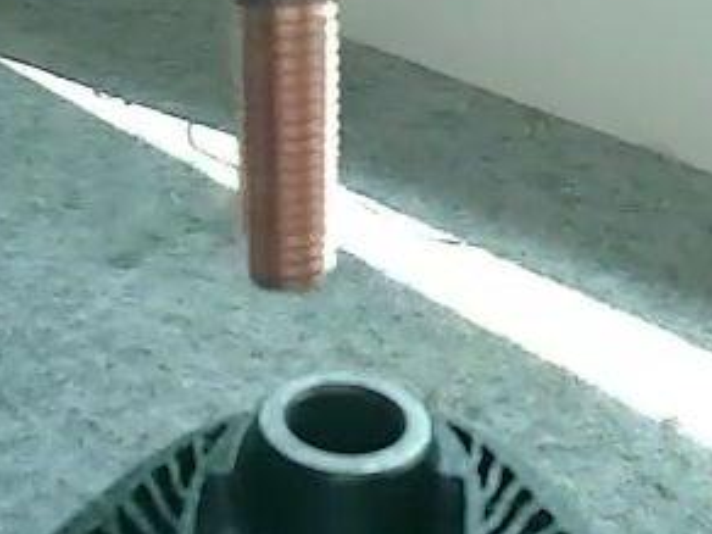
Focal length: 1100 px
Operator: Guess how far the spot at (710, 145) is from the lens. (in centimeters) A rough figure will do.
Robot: 48 cm
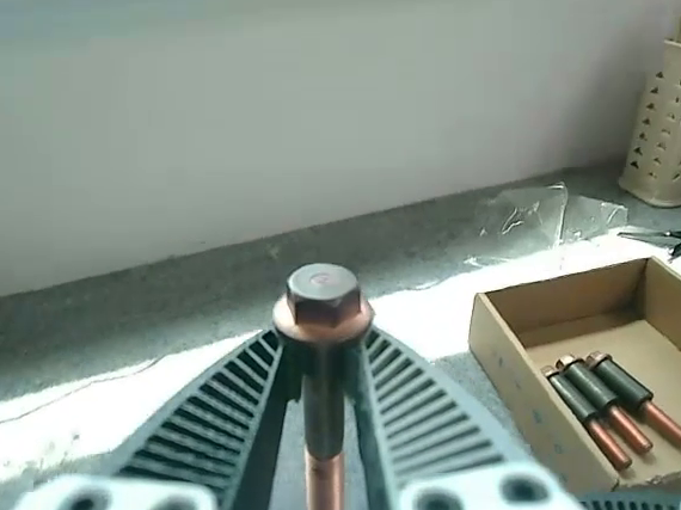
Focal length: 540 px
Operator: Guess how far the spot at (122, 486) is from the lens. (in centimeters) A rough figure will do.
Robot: 8 cm
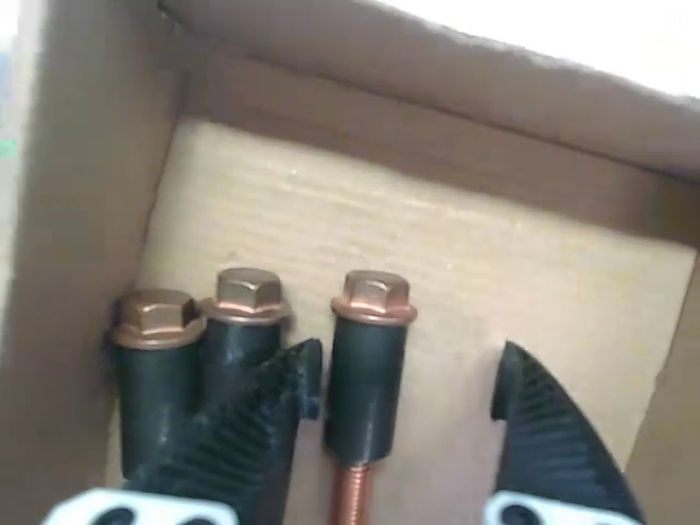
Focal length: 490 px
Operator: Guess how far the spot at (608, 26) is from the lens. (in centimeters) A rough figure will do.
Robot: 8 cm
